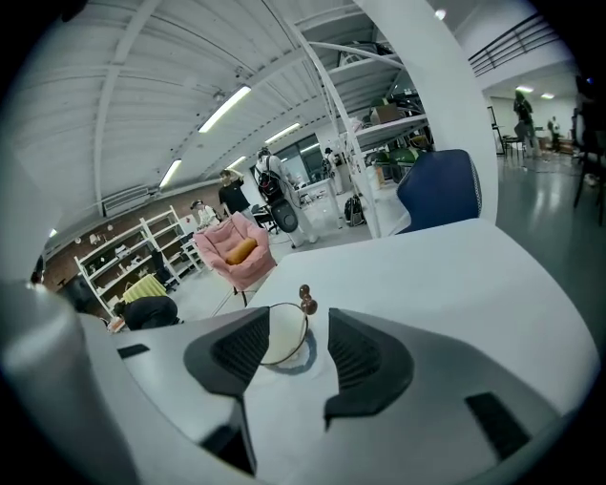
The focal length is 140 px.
### Is the distance from the camera to point column 319, row 217 smaller than the distance from the camera to point column 266, row 244? (yes/no)
no

### Who is nearer to the camera, point column 385, row 156 or point column 221, row 131? Reply in plain English.
In the depth comparison of point column 385, row 156 and point column 221, row 131, the closer one is point column 385, row 156.

### As seen in the photo, which lies farther from the camera: point column 302, row 217 or point column 286, row 243? Reply in plain English.
Of point column 302, row 217 and point column 286, row 243, the more distant from the viewpoint is point column 286, row 243.

### What distance separates point column 184, row 212 from the camera? Reply in plain English.
Point column 184, row 212 is at a depth of 4.10 metres.

### What distance separates point column 286, row 243 from point column 266, row 244? Reply in plain English.
The direct distance between point column 286, row 243 and point column 266, row 244 works out to 1.23 metres.

